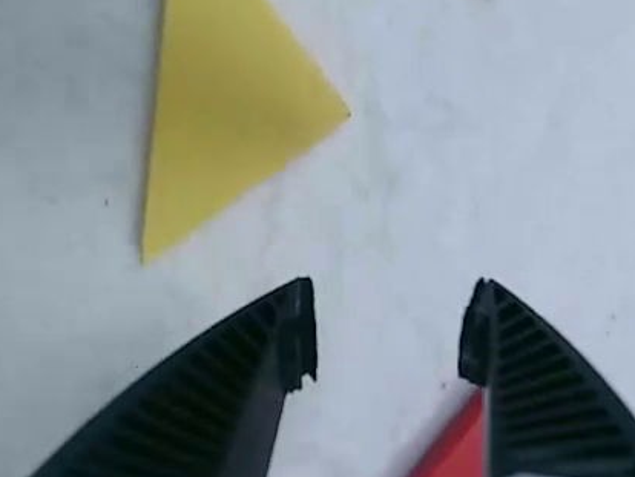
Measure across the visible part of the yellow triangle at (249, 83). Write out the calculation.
Real size ~ 4.2 cm
Endpoints: (159, 74), (336, 92)
Size in pixels = sqrt((336 - 159)**2 + (92 - 74)**2) = 178 px
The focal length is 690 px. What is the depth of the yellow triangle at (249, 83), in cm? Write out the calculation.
Depth = focal length * real size / size in pixels = 690 * 4.2 / 178 = 16.3 cm
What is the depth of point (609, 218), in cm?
17.9
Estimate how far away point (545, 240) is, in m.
0.180
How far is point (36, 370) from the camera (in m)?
0.191
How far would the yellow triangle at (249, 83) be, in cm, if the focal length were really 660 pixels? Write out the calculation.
Depth = focal length * real size / size in pixels = 660 * 4.2 / 178 = 15.6 cm
